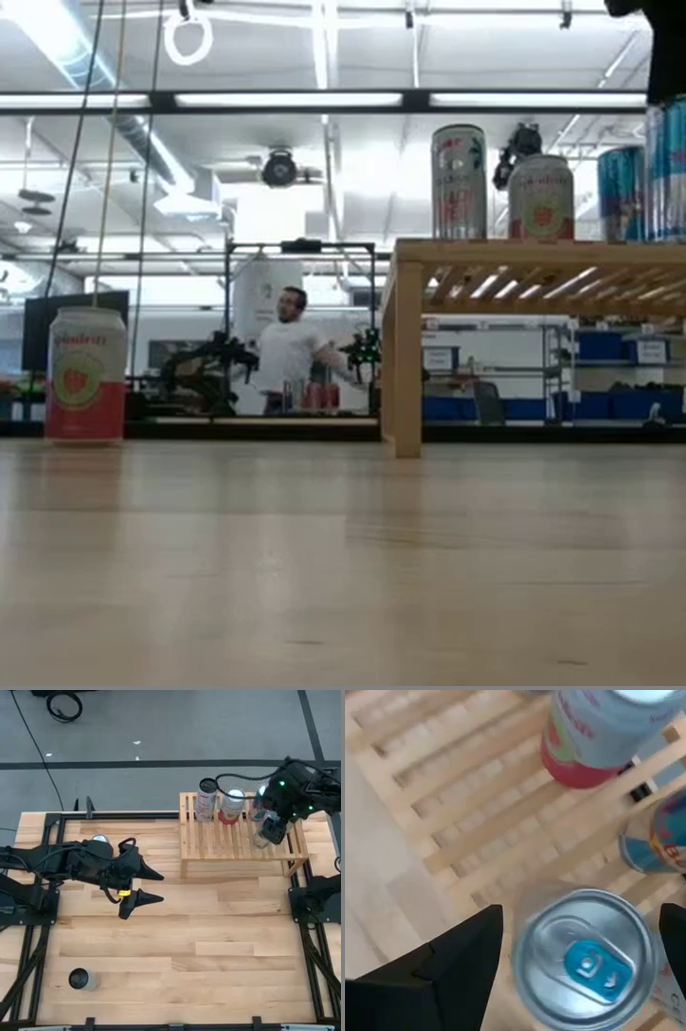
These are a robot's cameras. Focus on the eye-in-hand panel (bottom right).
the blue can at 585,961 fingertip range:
16 millimeters
